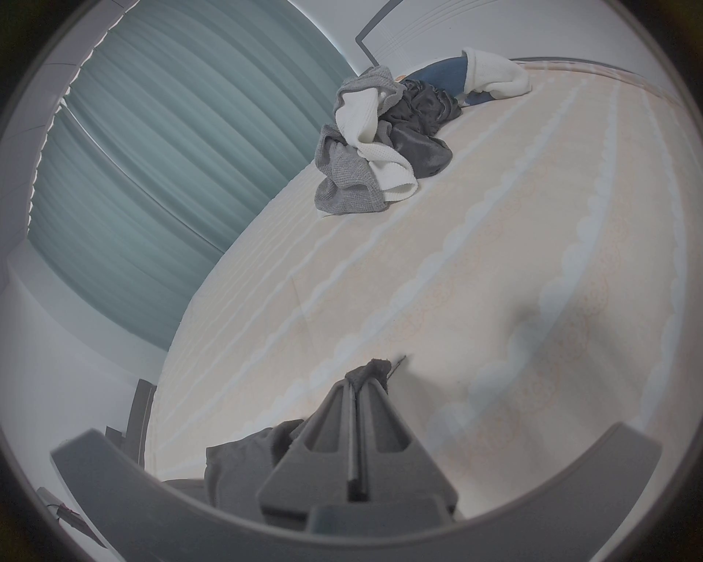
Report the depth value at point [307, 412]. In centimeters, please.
~12.1 centimeters
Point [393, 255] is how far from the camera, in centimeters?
~15.8 centimeters
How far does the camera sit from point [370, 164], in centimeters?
~21.0 centimeters
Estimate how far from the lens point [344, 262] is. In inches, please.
~7.7 inches
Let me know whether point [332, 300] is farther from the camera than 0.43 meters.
nope
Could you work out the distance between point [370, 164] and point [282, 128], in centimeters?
~133.9 centimeters
